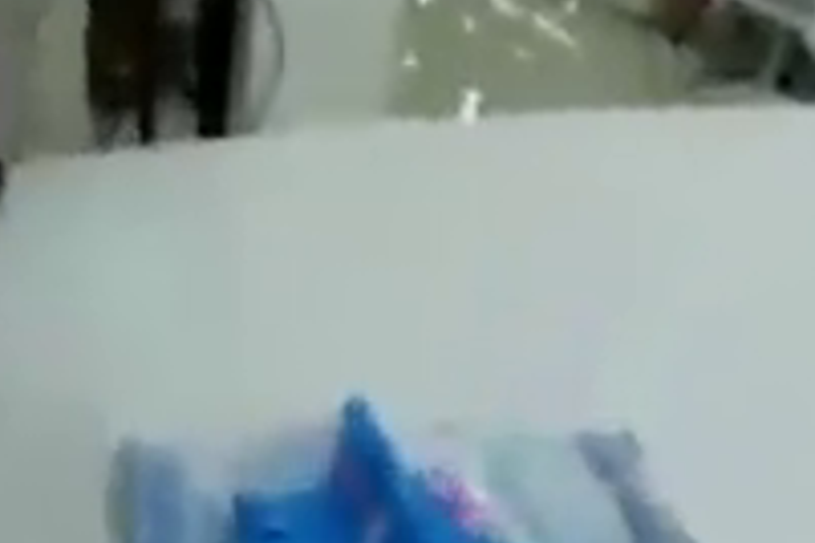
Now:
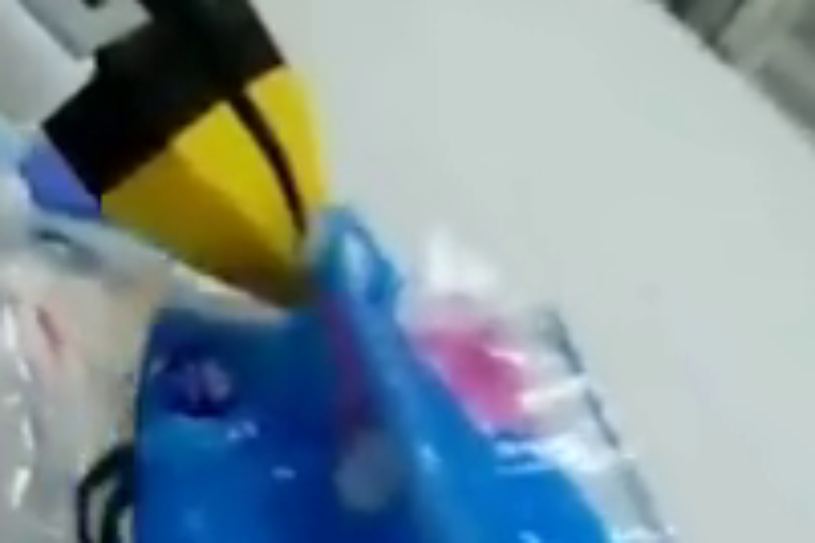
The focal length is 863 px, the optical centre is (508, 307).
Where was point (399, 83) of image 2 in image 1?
[704, 304]
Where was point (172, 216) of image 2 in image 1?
moved
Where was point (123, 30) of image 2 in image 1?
moved
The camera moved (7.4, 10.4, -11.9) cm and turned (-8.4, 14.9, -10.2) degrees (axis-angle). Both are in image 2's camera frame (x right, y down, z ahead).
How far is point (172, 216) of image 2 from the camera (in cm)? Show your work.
Same point in image 1: it moved, so can't triangulate
Depth by eye ≈ 15.7 cm
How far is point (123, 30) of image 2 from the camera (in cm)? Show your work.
Same point in image 1: it moved, so can't triangulate
Depth by eye ≈ 14.4 cm
